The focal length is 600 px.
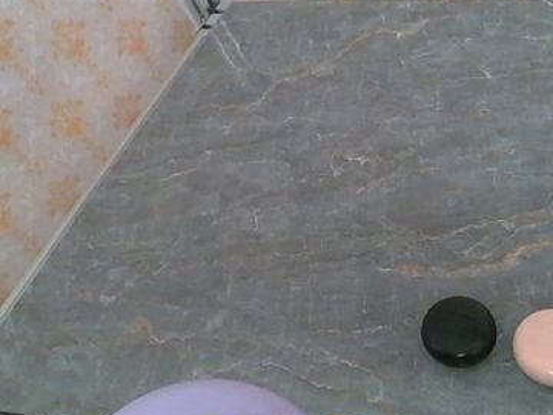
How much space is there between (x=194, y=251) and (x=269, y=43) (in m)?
0.282

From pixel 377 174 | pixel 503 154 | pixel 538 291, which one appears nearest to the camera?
pixel 538 291

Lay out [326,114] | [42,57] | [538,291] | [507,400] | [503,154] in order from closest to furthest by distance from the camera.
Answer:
[507,400], [538,291], [503,154], [326,114], [42,57]

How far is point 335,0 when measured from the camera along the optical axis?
2.308 feet

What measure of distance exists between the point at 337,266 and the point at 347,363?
84 mm

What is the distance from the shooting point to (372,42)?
2.080 ft

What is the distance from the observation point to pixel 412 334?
1.405 ft

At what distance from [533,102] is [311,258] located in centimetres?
22.9

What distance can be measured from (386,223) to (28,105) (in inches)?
17.48

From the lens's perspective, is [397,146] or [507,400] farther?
[397,146]

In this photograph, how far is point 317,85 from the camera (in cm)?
63.0

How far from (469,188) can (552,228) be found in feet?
0.239

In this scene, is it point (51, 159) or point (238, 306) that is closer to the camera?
point (238, 306)

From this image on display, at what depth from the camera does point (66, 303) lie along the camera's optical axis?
59.1cm

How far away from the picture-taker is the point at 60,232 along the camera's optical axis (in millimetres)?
660

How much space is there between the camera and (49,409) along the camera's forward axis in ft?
1.713

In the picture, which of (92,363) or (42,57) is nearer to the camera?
(92,363)

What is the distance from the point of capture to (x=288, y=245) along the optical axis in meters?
0.521

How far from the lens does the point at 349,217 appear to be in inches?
20.14

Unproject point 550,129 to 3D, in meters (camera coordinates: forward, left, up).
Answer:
(0.482, -0.220, 0.062)

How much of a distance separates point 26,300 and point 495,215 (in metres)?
0.464

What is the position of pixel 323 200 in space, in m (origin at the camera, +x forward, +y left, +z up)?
(0.534, -0.042, 0.006)

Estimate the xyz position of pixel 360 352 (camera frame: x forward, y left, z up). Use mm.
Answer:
(436, -61, -106)
